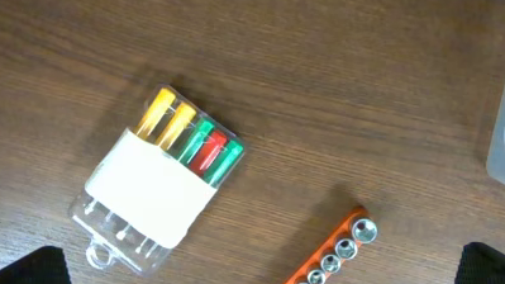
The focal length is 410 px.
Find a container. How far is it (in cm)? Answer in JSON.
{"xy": [167, 165], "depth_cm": 25.7}
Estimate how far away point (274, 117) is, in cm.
27.9
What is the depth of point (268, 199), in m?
0.283
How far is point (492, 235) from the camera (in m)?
0.275
